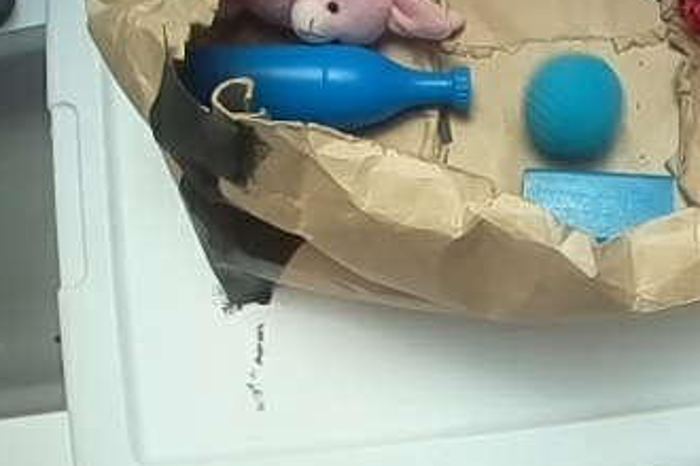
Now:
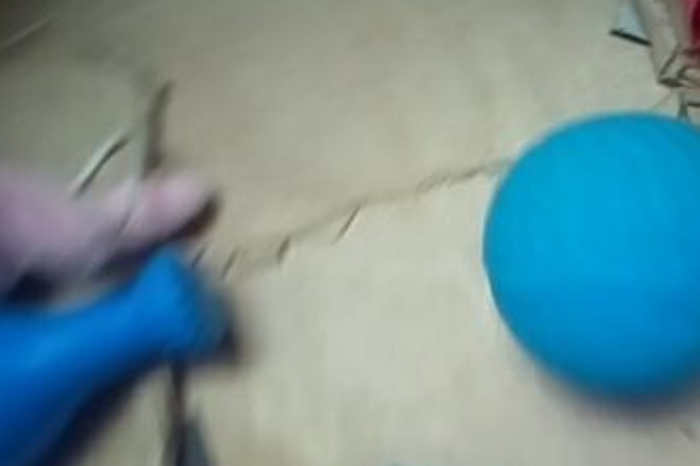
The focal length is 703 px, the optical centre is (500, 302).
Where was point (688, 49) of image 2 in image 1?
[675, 8]
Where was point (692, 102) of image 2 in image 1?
[672, 30]
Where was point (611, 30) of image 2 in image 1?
out of view
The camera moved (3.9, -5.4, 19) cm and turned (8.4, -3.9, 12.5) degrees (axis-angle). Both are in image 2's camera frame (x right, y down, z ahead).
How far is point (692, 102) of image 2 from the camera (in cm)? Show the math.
Match in image 1: (672, 30)
Lens distortion: small
Without the rotation = (672, 30) rotated by (-8.4, 3.9, -12.5) degrees = (663, 105)
Disparity in x = 663 - 692 = -29 px
Pixels from centre = 663 - 500 = 163 px
Depth = (focal length · move right - pixels from centre · move ahead) / disparity = (703 · 3.9 - 163 · 19) / (-29) = (2741.7 - 3097) / (-29) = -355.3 / (-29) = 12.3 cm
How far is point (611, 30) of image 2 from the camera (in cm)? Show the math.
Match in image 1: out of view, so can't triangulate
Depth ≈ 13.7 cm
